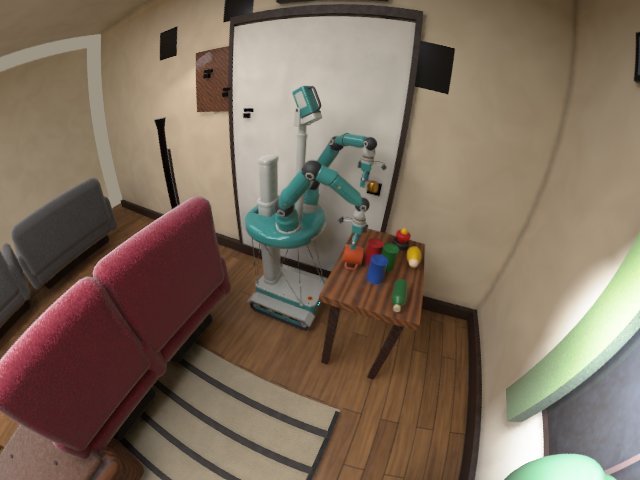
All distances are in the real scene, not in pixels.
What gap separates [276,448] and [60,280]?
10.035 feet

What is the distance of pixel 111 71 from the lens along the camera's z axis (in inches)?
77.06

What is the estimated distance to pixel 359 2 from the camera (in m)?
1.063

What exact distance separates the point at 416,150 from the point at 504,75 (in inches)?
32.05

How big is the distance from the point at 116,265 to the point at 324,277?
1.800 m

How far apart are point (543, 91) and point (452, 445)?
7.729 feet

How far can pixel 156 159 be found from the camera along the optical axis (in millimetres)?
2438

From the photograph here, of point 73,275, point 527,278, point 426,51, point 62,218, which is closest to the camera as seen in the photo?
point 426,51

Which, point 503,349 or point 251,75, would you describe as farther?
point 251,75

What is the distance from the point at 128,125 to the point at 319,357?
11.369ft

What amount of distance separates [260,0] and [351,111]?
1.161 m

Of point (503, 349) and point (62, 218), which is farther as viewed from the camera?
point (62, 218)

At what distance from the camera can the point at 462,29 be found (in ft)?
3.105

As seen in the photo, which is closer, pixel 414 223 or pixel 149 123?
pixel 414 223

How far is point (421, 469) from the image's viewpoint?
0.984 meters

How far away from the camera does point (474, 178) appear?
143.0cm

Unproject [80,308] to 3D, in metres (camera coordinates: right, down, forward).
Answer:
(-0.888, 0.254, 0.599)

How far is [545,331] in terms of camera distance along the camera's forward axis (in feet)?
2.940

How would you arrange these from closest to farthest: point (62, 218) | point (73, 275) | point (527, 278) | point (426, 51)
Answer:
point (426, 51) → point (527, 278) → point (62, 218) → point (73, 275)

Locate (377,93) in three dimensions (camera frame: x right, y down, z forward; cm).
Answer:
(36.2, -92.3, 136.3)

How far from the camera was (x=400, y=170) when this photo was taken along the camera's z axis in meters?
1.612

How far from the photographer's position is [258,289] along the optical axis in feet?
6.375

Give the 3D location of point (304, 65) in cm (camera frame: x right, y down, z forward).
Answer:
(-10.5, -118.0, 140.6)
